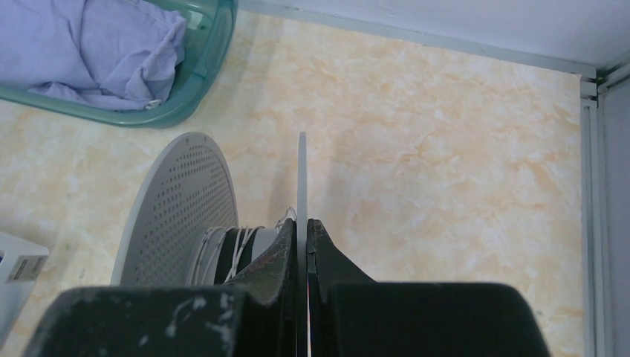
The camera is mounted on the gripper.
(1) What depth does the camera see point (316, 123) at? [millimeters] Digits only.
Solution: 428
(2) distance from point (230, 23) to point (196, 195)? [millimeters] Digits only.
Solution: 278
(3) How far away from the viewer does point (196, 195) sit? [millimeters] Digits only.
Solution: 178
